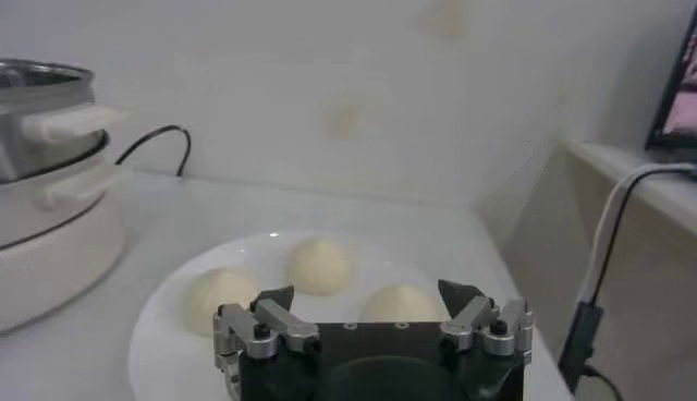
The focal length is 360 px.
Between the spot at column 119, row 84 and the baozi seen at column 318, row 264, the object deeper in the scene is the spot at column 119, row 84.
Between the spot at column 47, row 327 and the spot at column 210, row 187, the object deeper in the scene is the spot at column 210, row 187.
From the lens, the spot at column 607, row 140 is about 25.4 inches away.
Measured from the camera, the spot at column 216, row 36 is 23.1 inches away.
